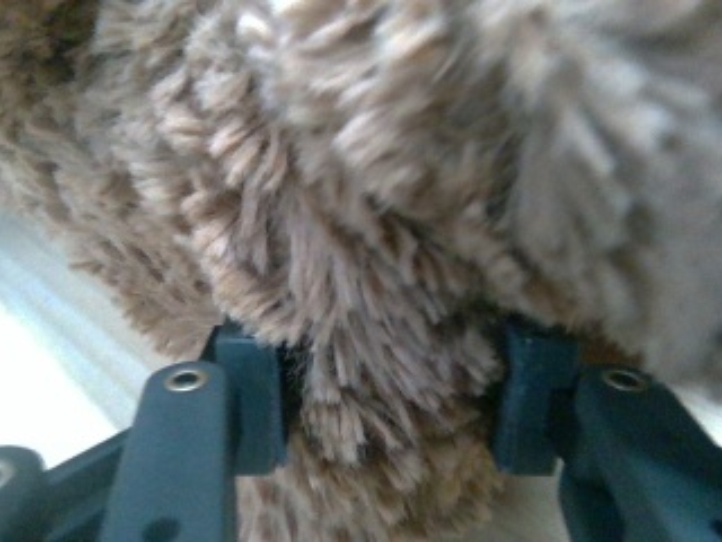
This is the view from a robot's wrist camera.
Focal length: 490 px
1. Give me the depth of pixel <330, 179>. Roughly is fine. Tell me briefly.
Roughly 7 centimeters from the viewpoint.
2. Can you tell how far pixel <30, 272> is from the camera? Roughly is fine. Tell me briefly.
Close to 20 centimeters.
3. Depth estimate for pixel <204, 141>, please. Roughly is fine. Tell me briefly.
Approximately 7 centimeters.
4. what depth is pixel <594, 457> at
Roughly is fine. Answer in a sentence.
It's 6 centimeters away.
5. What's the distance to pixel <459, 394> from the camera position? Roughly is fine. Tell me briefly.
Somewhere near 8 centimeters.
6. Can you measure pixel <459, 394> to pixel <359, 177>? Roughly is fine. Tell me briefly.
Just about 4 centimeters.
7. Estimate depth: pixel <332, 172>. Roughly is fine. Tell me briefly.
Approximately 6 centimeters.
